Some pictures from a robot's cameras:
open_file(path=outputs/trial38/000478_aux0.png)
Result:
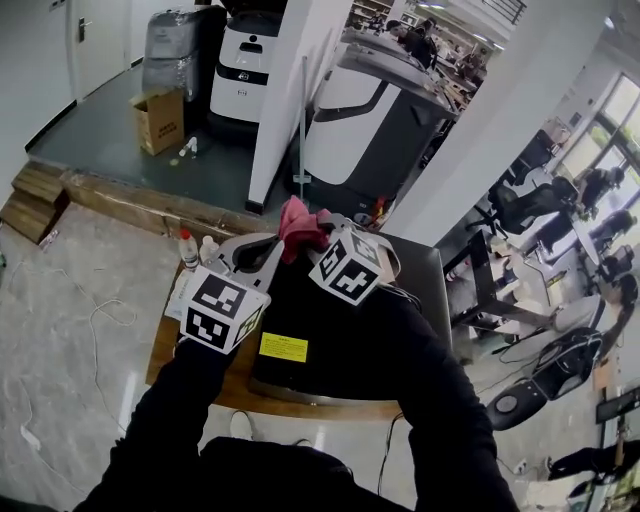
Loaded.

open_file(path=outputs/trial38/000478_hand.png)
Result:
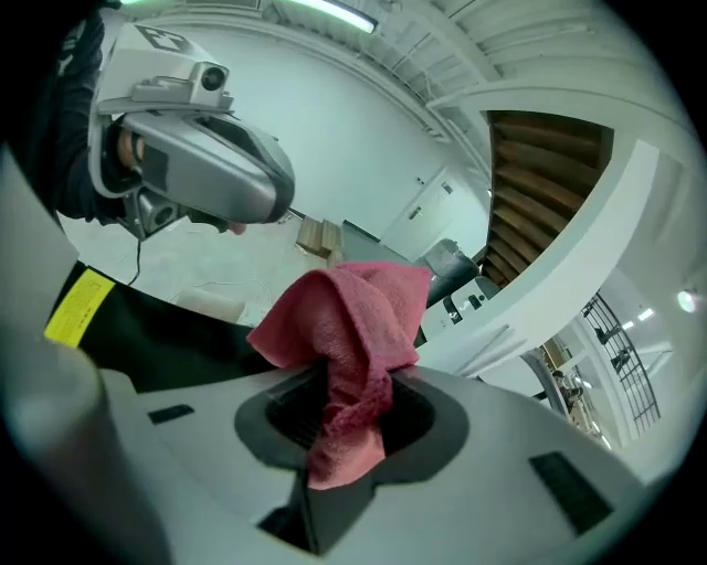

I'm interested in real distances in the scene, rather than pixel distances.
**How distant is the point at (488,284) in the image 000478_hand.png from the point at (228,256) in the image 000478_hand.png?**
2.70 m

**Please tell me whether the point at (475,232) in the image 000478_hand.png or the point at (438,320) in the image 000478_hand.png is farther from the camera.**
the point at (475,232) in the image 000478_hand.png

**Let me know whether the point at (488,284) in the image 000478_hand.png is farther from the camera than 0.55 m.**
yes

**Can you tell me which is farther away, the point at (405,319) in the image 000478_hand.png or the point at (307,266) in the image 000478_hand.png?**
the point at (307,266) in the image 000478_hand.png

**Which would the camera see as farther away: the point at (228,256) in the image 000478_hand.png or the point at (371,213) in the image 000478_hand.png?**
the point at (371,213) in the image 000478_hand.png

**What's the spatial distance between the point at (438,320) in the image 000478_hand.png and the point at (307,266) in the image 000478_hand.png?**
1.72 m

